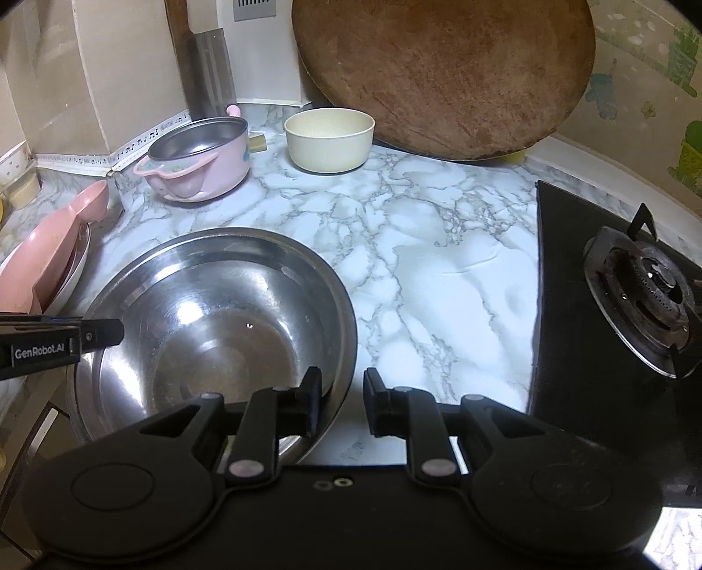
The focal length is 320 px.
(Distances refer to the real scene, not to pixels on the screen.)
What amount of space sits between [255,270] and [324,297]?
0.191 feet

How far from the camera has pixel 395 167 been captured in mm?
402

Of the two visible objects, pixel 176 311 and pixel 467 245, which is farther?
pixel 467 245

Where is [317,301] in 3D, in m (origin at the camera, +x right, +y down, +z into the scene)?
(-0.015, 0.002, 0.184)

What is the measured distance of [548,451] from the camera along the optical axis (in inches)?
2.16

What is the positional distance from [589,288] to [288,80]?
480 mm

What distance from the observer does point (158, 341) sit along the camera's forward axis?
0.628ft

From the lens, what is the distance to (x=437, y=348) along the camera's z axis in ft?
0.76

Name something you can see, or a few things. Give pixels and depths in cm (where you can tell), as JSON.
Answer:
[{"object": "cleaver", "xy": [211, 66], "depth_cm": 36.8}, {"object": "steel bowl", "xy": [220, 316], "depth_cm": 20.7}, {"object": "black gas stove", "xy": [636, 285]}]

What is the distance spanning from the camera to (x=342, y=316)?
163mm

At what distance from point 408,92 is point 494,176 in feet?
0.54

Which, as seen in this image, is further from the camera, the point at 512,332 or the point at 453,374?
the point at 512,332

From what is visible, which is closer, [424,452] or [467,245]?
[424,452]

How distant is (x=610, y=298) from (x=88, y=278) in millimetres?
549

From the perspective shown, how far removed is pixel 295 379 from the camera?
0.18 meters

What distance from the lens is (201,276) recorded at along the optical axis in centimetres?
20.7

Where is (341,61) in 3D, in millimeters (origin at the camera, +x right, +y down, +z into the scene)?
(-4, -309, 347)

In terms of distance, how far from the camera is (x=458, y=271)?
283 millimetres
